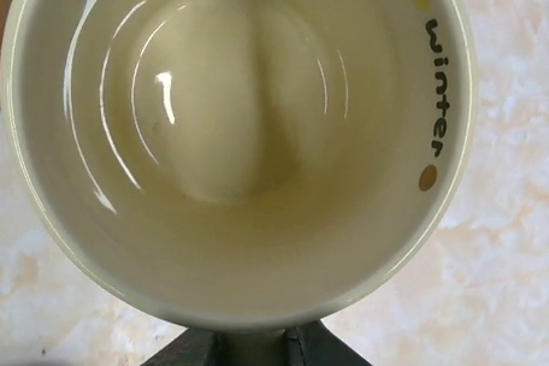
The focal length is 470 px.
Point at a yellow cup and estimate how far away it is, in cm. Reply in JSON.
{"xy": [359, 163], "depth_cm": 12.2}
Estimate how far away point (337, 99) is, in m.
0.13
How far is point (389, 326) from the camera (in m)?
0.32
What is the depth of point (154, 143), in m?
0.13
